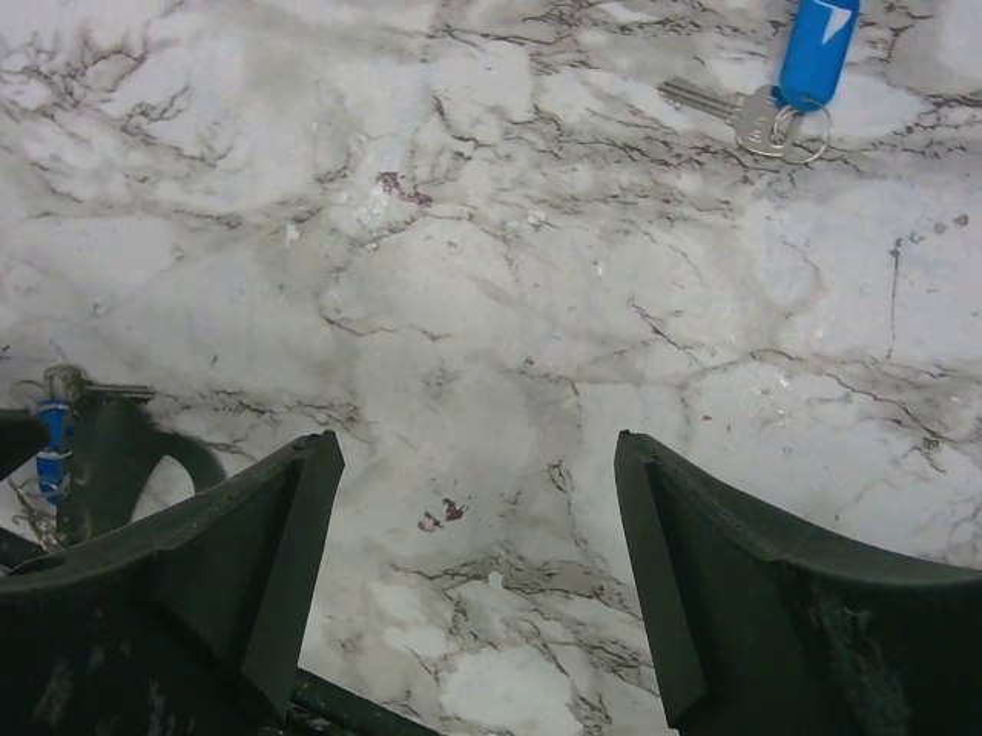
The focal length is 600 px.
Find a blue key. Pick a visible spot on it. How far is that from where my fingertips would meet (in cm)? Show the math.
Where the fingertips would meet: pixel (472, 451), depth ≈ 14.9 cm
Blue key: pixel (830, 31), depth ≈ 21.1 cm
Ahead = object depth − fingertip depth = 21.1 − 14.9 = 6.2 cm
Right of the fingertips ≈ 12.5 cm
Down from the fingertips ≈ -14.1 cm
Straight-line distance = √(ahead² + right² + down²) = √(6.2² + 12.5² + (-14.1)²) = 19.8 cm
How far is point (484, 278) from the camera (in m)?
0.239
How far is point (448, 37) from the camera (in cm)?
23.5
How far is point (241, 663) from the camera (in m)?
0.096
